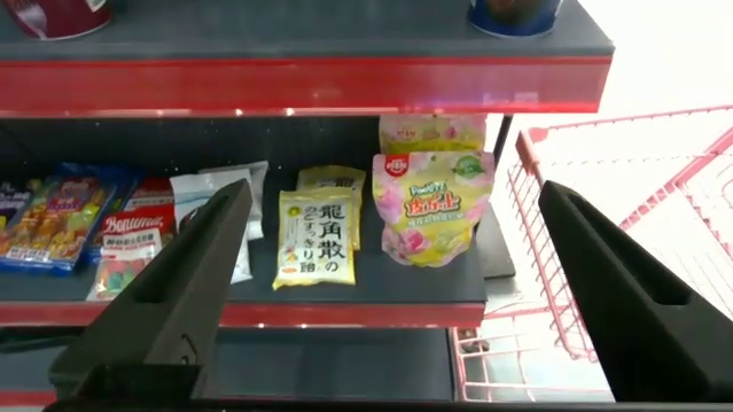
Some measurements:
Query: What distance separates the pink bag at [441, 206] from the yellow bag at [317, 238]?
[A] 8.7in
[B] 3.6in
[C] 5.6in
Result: A
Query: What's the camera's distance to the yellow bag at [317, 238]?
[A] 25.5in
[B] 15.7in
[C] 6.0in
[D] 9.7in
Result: A
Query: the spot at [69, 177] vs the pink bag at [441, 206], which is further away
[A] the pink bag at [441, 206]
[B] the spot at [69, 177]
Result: B
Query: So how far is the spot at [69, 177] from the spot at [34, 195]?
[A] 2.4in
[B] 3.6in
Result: A
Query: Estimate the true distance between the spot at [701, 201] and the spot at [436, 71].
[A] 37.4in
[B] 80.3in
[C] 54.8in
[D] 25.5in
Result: D
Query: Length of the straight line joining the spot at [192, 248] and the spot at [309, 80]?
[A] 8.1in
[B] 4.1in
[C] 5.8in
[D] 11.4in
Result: A
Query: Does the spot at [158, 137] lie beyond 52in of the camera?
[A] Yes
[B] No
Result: B
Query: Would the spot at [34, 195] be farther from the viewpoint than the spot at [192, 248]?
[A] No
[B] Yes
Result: B
